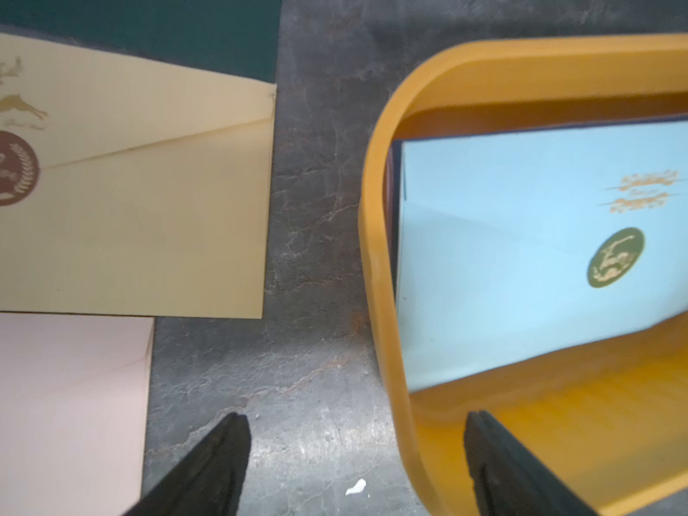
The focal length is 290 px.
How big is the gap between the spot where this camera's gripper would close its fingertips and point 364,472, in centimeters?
8.2

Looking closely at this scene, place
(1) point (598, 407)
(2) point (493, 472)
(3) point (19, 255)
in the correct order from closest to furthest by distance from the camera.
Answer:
1. (2) point (493, 472)
2. (3) point (19, 255)
3. (1) point (598, 407)

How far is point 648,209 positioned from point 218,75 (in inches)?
8.37

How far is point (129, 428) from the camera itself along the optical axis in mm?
135

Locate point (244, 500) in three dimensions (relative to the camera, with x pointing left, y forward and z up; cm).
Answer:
(4.9, 14.4, -11.2)

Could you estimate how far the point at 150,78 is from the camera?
13.6cm

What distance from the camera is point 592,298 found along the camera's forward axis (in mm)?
144

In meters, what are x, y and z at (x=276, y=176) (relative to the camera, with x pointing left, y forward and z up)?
(0.033, 0.146, 0.038)

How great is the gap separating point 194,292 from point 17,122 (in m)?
0.097

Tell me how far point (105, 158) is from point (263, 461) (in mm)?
152

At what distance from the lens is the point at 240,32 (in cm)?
14.2

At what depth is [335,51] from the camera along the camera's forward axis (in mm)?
150

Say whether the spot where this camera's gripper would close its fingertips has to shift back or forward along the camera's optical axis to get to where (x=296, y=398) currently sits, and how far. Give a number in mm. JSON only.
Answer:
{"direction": "forward", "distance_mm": 53}

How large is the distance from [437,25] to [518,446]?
0.189m

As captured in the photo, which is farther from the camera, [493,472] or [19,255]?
[19,255]

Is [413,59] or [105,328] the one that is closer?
[105,328]

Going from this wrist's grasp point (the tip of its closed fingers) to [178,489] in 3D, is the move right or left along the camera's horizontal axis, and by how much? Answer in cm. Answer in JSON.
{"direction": "left", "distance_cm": 4.0}

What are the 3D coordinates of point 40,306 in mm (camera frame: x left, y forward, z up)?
(130, 129, -19)

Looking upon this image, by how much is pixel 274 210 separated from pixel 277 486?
0.130 meters

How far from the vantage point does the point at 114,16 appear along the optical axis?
133 mm

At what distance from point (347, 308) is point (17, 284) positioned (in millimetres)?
143

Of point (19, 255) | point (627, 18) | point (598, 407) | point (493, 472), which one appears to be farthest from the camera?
point (627, 18)

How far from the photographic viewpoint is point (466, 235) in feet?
0.365

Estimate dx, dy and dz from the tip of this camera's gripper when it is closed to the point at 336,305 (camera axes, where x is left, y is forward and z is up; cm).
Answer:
(0.8, 5.6, 2.8)

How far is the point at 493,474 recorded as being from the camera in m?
0.076

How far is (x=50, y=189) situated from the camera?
0.130m
